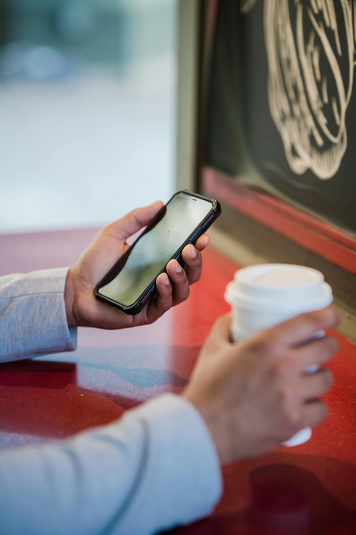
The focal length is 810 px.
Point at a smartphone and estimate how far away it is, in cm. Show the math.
Position in the image: (157, 251)
Opposite edges: (109, 303), (205, 197)
Span in the image = sqrt((205 - 109)^2 + (303 - 197)^2) = 143 px
True span ≈ 13.1 cm
Depth = focal length * true span / span in the image = 810 * 13.1 / 143 = 74.2 cm
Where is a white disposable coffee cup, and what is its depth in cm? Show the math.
Position in the image: (276, 304)
Opposite edges: (269, 264), (295, 445)
Span in the image = sqrt((295 - 269)^2 + (445 - 264)^2) = 183 px
True span ≈ 12.3 cm
Depth = focal length * true span / span in the image = 810 * 12.3 / 183 = 54.4 cm
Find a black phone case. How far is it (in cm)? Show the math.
Position in the image: (176, 257)
Opposite edges: (112, 305), (215, 199)
Span in the image = sqrt((215 - 112)^2 + (305 - 199)^2) = 148 px
True span ≈ 13.1 cm
Depth = focal length * true span / span in the image = 810 * 13.1 / 148 = 71.7 cm
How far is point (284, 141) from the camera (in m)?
0.886
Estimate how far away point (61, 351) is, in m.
0.719
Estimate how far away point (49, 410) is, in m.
0.639
